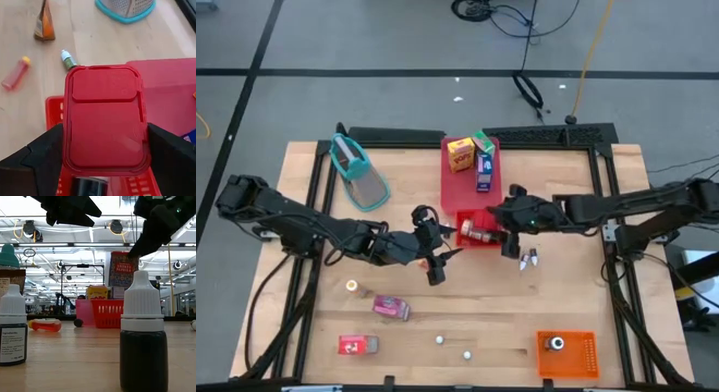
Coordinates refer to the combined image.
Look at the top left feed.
**Seen from my wrist camera, is the red-lidded jar seen at [105, 116] above or below my line, and how far? Tell me briefly.**
Moving 1.3 centimetres up aligns it.

**What distance is the red-lidded jar seen at [105, 116] from the camera at? Tell me briefly.**
Roughly 9.8 centimetres from the viewpoint.

